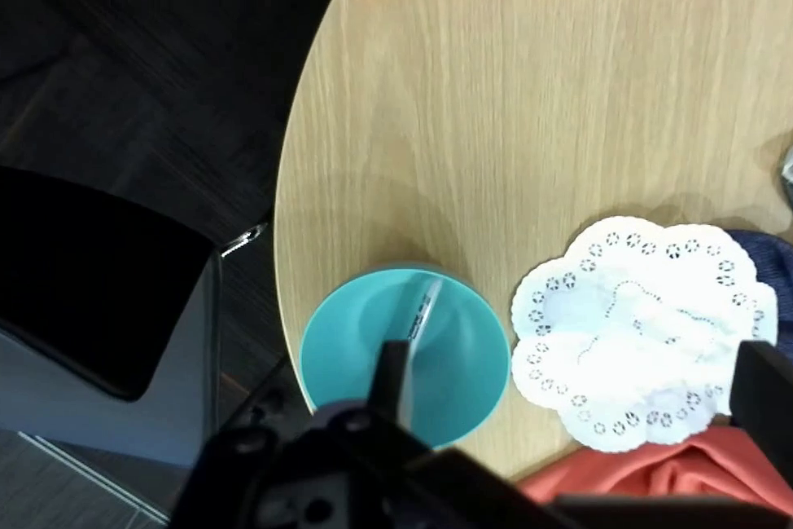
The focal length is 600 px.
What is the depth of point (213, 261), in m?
0.714
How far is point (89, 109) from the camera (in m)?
1.123
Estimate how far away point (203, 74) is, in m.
1.120
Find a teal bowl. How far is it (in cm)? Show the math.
Location: (462, 357)
Endpoints: (309, 320), (507, 380)
Span in pixels = √((507 − 309)² + (380 − 320)²) = 207 px
True span ≈ 17.0 cm
Depth = focal length × true span / span in pixels = 600 × 17.0 / 207 = 49.3 cm
